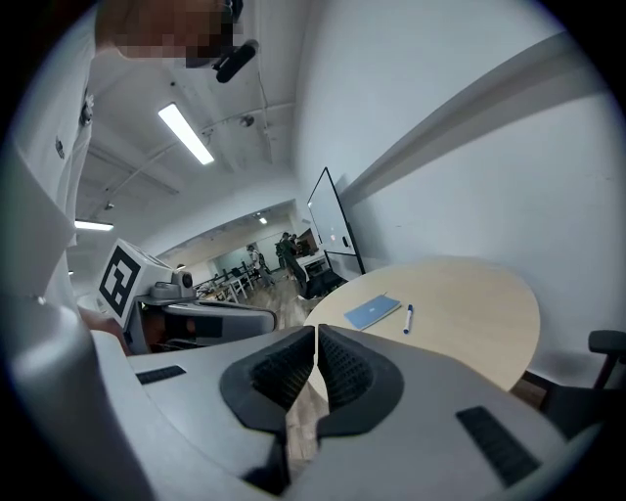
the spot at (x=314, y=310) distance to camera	0.855 m
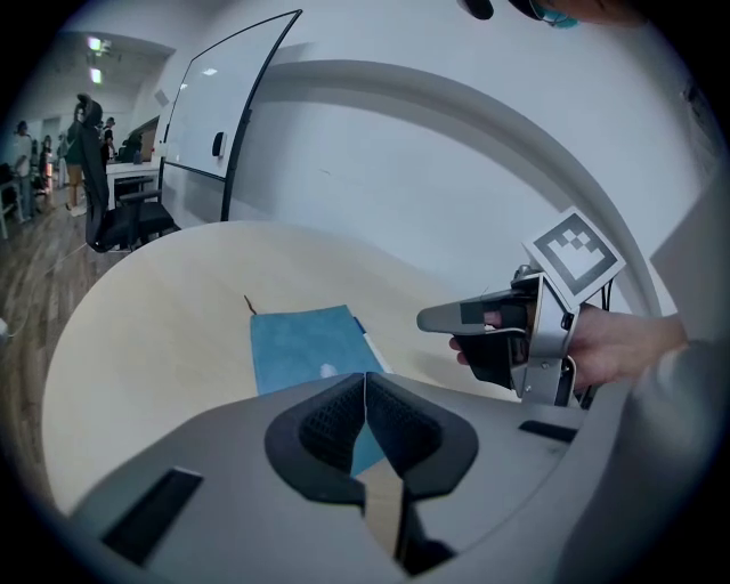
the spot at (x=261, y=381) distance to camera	0.158 m
